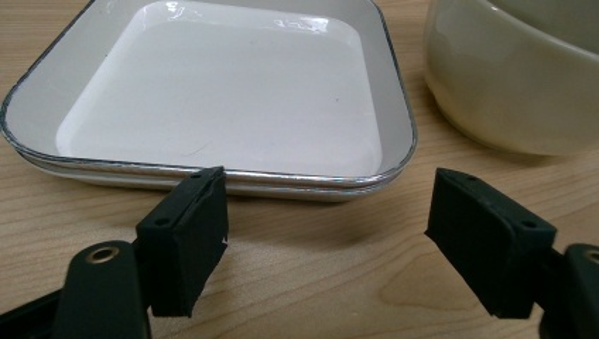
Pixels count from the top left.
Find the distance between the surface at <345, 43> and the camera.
18.9 cm.
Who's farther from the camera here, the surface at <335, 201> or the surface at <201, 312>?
The surface at <335, 201>.
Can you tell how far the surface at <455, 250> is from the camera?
8.3 cm.
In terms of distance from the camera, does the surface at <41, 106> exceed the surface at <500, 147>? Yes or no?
No.
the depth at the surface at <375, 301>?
10.7 cm.
